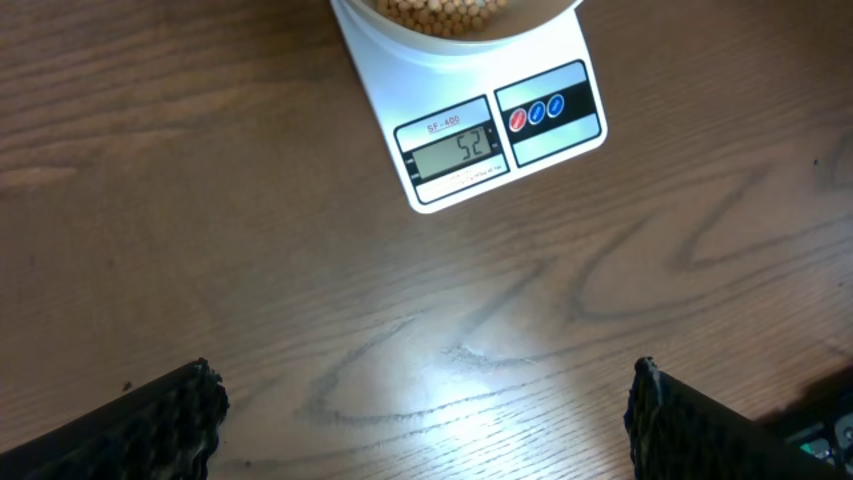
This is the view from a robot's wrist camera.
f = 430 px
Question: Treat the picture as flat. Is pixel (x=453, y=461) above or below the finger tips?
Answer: below

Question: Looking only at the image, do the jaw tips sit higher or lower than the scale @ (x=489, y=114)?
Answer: lower

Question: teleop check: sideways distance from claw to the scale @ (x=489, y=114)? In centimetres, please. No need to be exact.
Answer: right: 4 cm

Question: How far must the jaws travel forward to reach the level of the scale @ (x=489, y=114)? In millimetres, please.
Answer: ~228 mm

